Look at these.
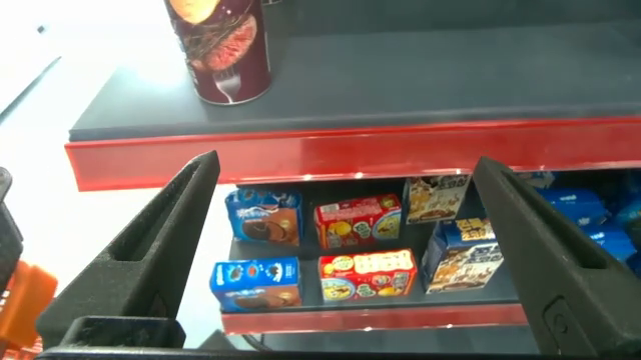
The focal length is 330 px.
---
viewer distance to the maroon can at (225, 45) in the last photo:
22.8 cm
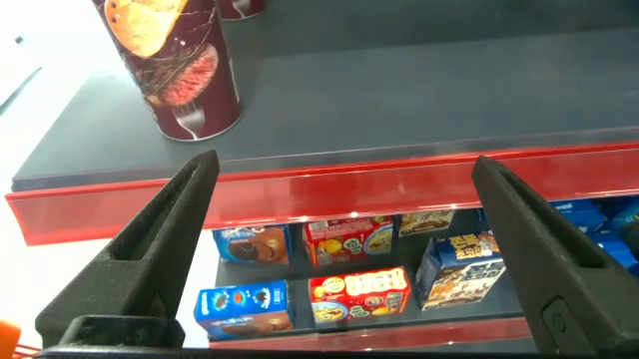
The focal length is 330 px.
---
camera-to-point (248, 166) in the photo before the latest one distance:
25.1 cm
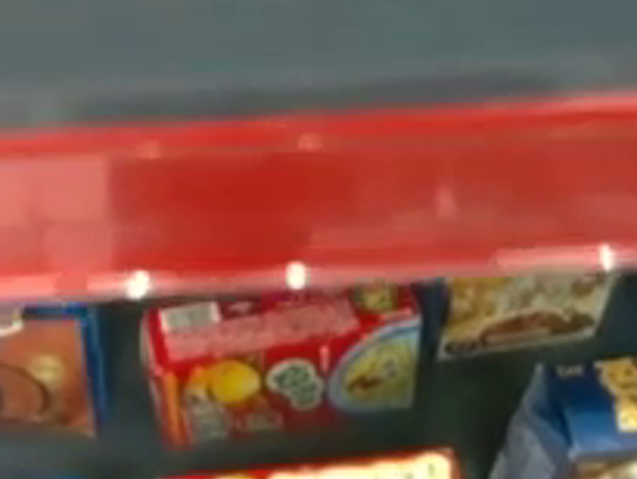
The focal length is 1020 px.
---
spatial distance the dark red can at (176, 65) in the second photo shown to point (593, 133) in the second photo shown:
27.5 cm
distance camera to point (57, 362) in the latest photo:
55.1 cm
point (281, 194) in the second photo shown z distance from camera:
22.0 cm
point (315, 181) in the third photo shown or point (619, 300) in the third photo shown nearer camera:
Point (315, 181) in the third photo shown
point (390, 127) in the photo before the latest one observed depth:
23.2 cm
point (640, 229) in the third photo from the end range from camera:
59.8 cm
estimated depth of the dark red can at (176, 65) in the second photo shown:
19.3 cm
